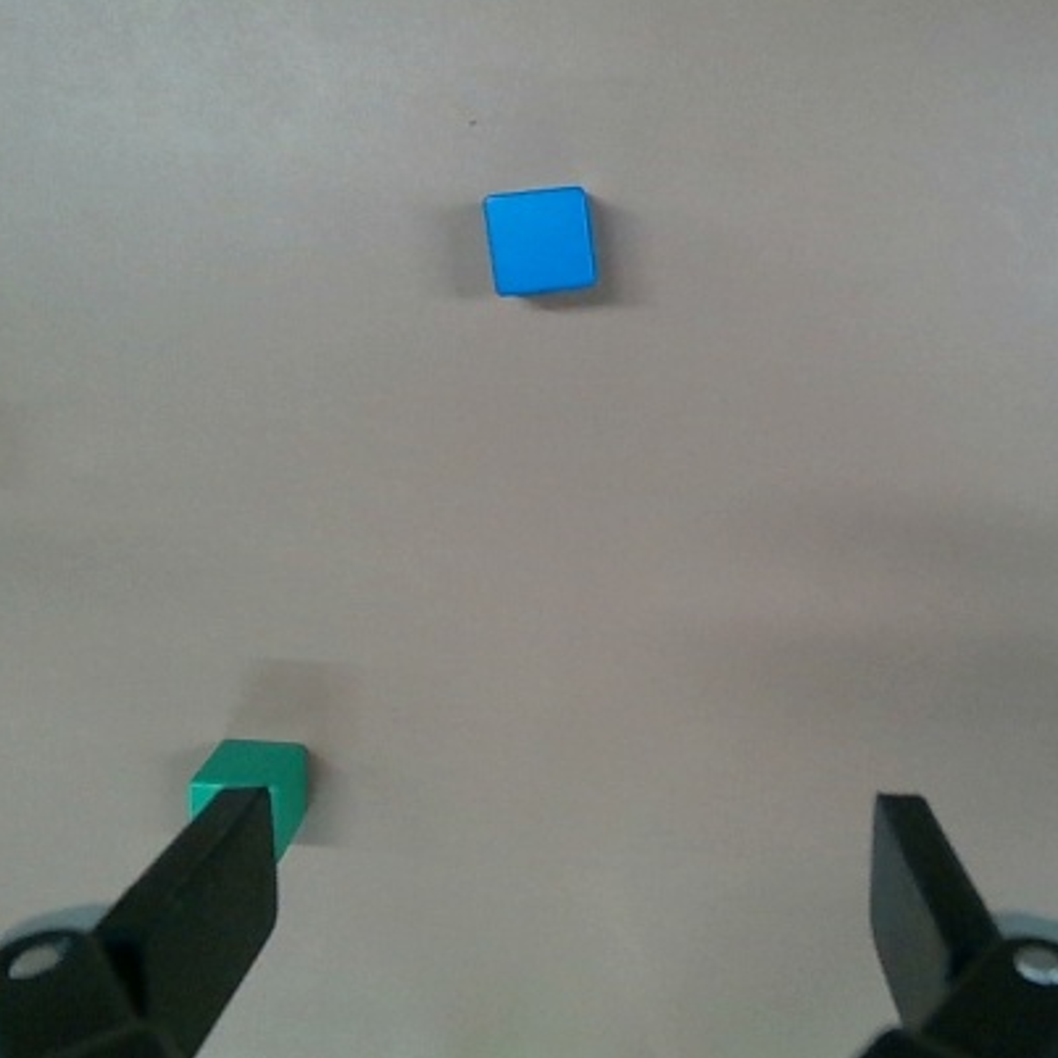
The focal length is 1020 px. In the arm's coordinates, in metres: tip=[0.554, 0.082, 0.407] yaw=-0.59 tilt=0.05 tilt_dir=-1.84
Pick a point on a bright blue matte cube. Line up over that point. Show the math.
Bright blue matte cube: pixel (535, 227)
Spot straight below the gripper: (612, 434)
Gap right in the picture ≈ -0.035 m
Gap up in the picture ≈ 0.111 m
Picture right, in the arm's axes = (cos(yaw), sin(yaw)) = (cos(-0.59), sin(-0.59)) = (0.831, -0.556)
Picture up, in the arm's axes = (-sin(yaw), cos(yaw)) = (0.556, 0.831)
Move = gap right * picture right + gap up * picture up = -0.035 * (0.831, -0.556) + 0.111 * (0.556, 0.831) = (0.033, 0.112) m
Target = tip + move = (0.554, 0.082) + (0.033, 0.112) = (0.587, 0.194) m
Distance to move = sqrt(0.033^2 + 0.112^2) = 0.117 m
Lined up before moving (within 0.02 m)? 0.117 >= 0.02, so no
